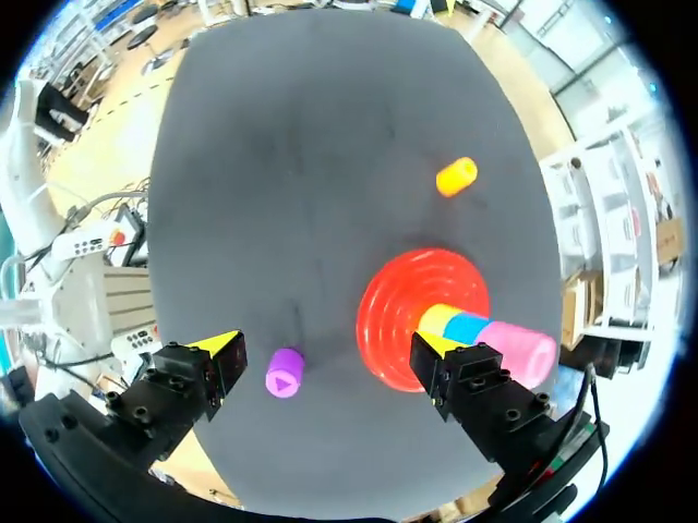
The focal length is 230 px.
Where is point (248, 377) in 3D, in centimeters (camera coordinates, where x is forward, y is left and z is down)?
(23.0, 10.4, 14.5)

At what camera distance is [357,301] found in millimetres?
244

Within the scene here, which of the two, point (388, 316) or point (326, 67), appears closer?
point (388, 316)

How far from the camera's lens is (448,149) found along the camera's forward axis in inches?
10.64

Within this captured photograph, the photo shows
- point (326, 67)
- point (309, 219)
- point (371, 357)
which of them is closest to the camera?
point (371, 357)

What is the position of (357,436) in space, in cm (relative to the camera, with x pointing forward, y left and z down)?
(23.4, -2.7, 24.0)

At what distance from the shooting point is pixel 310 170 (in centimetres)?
25.2

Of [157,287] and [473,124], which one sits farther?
[473,124]

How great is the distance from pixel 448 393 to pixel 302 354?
0.188 metres

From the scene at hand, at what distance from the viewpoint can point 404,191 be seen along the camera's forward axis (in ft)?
0.851

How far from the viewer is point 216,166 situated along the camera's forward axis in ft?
0.797

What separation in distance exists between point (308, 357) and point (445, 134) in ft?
1.132

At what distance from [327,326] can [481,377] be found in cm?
18.7

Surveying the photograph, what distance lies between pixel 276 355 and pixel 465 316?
185 millimetres

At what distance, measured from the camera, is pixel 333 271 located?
0.245 metres

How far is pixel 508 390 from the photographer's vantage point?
5.5 cm

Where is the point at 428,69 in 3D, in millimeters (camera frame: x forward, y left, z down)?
(282, -161, -326)

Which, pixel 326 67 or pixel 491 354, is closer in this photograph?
pixel 491 354

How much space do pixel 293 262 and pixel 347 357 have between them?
0.400 feet

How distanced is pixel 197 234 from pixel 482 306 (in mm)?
351

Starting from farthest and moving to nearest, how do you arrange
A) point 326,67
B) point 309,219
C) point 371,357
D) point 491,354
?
point 326,67 > point 309,219 > point 371,357 > point 491,354

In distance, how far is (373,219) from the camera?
253mm

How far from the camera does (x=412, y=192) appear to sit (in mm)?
260
